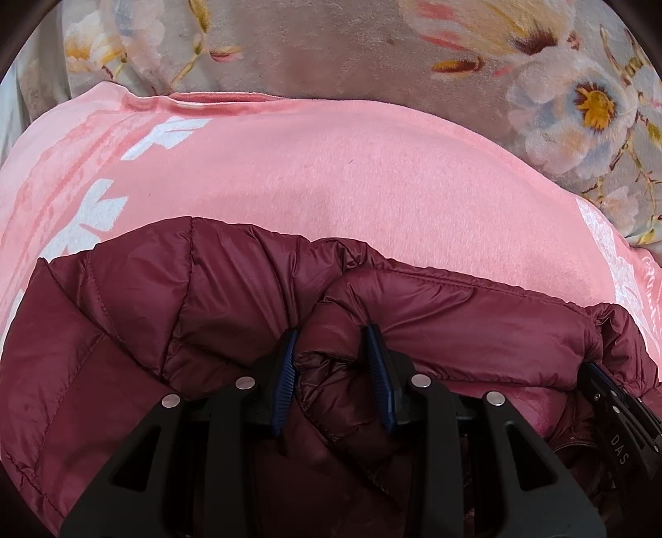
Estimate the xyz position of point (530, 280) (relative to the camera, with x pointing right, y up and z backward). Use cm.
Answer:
(13.3, -0.8, -13.1)

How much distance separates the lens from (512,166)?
0.705 ft

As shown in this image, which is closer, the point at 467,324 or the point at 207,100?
the point at 467,324

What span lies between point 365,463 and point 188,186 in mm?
205

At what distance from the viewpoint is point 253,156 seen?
18.0 cm

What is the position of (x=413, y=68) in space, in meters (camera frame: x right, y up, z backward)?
(0.084, 0.200, -0.188)

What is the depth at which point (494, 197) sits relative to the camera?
16.8 cm

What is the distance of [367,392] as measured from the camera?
9.1 cm

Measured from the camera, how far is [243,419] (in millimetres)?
60

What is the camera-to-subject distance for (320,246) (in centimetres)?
12.3

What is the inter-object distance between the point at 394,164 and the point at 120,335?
0.201 m

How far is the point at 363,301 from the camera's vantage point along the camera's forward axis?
10.9 centimetres

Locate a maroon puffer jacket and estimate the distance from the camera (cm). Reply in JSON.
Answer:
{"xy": [454, 315], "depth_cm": 11.5}

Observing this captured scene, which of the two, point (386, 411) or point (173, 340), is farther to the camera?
point (173, 340)

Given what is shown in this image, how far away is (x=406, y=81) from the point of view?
8.07 inches

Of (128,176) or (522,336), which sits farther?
(128,176)

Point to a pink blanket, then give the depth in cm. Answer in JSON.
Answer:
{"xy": [314, 174], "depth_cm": 16.4}

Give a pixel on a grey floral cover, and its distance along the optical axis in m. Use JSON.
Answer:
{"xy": [314, 54], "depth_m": 0.195}

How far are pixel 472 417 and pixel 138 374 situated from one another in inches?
5.18

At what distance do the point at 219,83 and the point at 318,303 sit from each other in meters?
0.312
